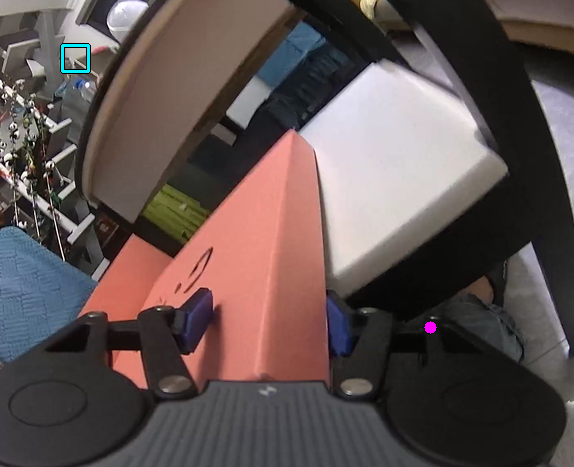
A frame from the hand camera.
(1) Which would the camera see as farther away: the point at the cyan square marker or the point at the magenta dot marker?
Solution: the point at the cyan square marker
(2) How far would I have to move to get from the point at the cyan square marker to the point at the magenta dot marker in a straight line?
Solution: 122.4 inches
